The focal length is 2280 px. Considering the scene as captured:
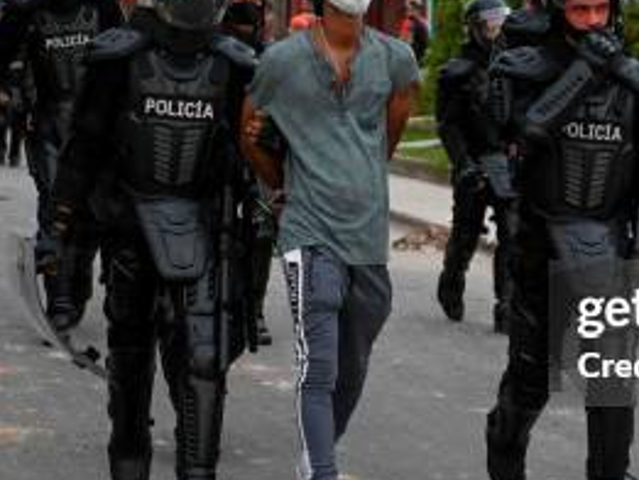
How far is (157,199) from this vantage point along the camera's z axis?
7.36 m

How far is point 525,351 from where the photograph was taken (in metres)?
7.53

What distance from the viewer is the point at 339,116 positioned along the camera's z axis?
711 centimetres

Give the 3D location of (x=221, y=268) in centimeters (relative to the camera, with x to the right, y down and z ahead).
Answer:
(-32, 9, 739)

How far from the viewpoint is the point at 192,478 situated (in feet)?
23.4

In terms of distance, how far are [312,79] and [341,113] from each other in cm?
14

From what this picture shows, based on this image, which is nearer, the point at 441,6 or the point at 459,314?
the point at 459,314

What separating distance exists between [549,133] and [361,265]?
77cm

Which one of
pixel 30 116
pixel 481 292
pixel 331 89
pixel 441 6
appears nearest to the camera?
pixel 331 89

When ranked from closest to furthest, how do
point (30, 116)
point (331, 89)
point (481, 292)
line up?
point (331, 89) < point (30, 116) < point (481, 292)

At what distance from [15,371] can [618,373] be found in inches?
159

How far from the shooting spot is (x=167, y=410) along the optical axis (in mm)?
9634

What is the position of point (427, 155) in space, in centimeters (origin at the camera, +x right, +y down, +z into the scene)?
(116, -91, 2460)

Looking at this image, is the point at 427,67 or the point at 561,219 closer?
the point at 561,219

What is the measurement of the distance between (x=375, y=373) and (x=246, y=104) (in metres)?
3.62

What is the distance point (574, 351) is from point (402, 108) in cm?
96

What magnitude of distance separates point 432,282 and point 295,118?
7765 mm

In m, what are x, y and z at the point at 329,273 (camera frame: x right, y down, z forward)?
(0.03, 0.10, 7.07)

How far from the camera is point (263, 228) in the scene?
756cm

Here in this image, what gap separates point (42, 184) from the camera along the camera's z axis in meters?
11.8

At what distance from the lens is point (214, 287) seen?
735 centimetres

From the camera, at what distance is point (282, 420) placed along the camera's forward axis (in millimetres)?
9498

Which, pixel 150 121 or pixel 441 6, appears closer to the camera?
pixel 150 121
